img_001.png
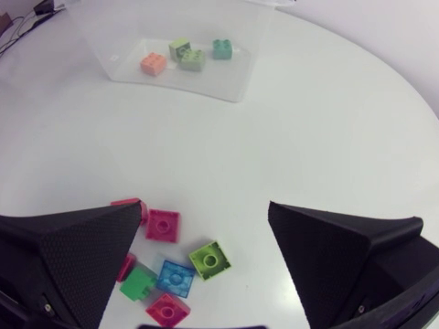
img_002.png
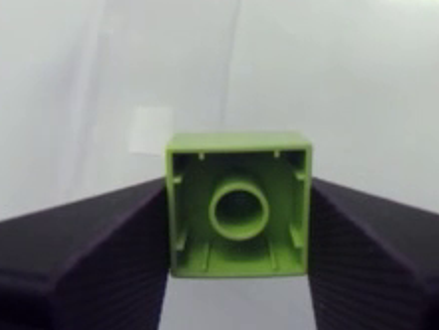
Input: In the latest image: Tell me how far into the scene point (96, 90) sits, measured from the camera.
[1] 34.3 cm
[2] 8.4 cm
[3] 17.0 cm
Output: [3] 17.0 cm
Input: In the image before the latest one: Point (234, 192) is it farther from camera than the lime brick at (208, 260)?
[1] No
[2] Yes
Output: [2] Yes
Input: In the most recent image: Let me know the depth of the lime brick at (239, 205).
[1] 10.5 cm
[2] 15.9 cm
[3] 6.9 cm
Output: [1] 10.5 cm
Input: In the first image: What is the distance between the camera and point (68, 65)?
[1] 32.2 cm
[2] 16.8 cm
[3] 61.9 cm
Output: [1] 32.2 cm
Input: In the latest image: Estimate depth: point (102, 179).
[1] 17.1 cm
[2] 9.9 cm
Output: [1] 17.1 cm
